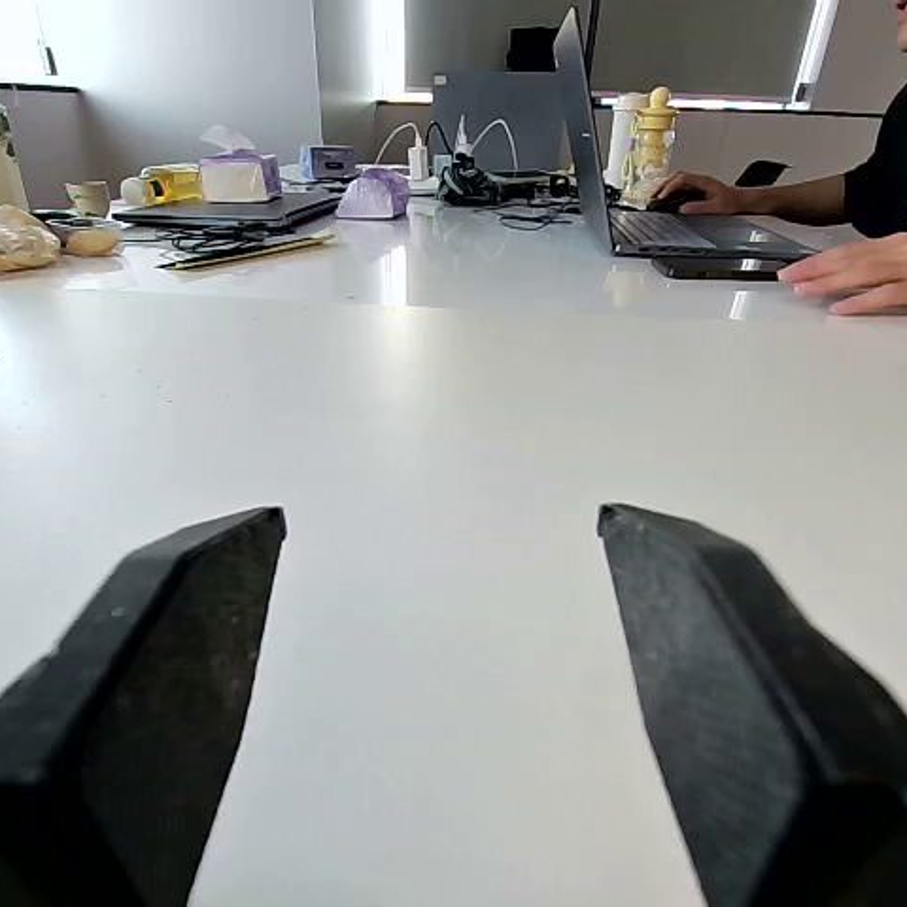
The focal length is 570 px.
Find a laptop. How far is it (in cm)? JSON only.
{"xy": [291, 208], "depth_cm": 77.3}
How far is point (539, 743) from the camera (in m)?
0.138
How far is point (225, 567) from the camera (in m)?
0.081
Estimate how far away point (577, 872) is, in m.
0.116
